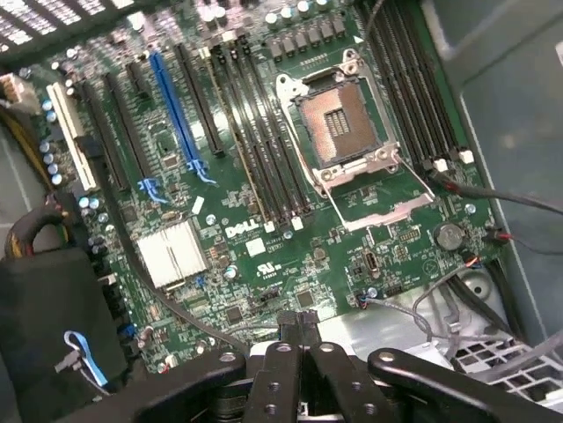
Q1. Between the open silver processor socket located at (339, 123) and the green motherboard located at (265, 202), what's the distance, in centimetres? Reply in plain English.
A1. About 8.5 cm, straight-line.

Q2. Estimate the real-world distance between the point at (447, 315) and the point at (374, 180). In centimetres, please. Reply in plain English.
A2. Looks like 13.2 cm.

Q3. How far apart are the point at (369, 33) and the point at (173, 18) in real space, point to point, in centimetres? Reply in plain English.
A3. roughly 15.6 cm

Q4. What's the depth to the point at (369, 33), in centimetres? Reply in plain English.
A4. Around 26.9 cm.

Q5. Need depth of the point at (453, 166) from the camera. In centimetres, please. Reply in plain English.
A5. It's about 26.9 cm away.

